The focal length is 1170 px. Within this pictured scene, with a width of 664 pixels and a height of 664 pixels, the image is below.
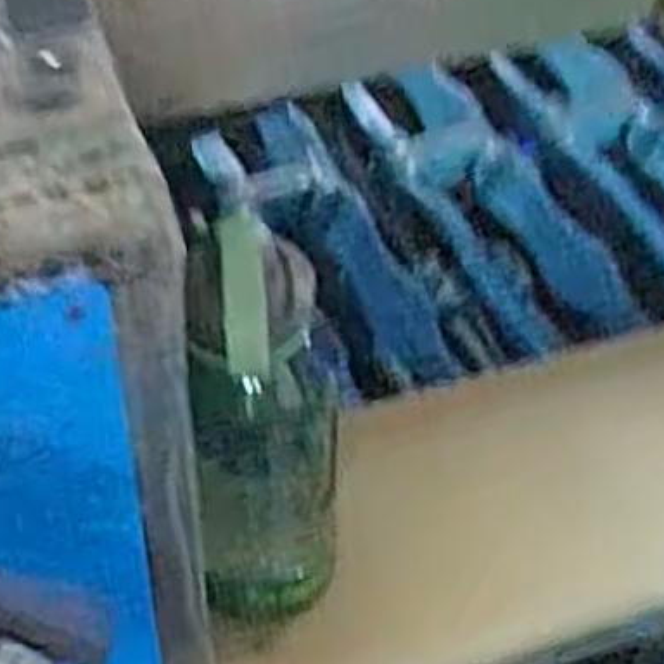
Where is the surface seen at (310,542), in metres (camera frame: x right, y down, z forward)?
(-0.014, 0.135, 0.747)

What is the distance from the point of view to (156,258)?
0.51 meters

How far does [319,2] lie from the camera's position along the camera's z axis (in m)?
0.69

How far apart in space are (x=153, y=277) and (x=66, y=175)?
5.7cm

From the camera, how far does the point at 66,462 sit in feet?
1.84

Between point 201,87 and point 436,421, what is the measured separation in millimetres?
354

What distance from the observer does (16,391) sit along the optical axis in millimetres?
526

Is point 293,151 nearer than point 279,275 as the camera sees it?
No

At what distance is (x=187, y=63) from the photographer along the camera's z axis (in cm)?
67.2

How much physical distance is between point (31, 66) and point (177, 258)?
0.396 feet

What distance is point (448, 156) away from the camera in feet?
4.26

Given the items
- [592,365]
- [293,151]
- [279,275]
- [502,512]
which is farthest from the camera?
[293,151]

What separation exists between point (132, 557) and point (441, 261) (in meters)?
0.79

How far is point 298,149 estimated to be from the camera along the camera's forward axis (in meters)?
1.23

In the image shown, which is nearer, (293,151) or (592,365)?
(592,365)

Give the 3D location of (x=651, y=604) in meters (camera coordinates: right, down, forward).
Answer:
(0.219, 0.188, 0.812)

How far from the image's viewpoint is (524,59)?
1313 millimetres

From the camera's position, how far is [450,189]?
1309mm

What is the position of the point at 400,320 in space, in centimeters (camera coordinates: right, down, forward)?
(7.6, -1.2, 133.4)

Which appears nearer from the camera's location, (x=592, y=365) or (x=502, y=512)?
(x=502, y=512)

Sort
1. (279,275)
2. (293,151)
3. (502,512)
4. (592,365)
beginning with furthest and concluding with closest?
1. (293,151)
2. (592,365)
3. (502,512)
4. (279,275)

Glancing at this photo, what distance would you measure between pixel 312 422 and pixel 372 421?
25.0 centimetres

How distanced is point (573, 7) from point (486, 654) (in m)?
0.43
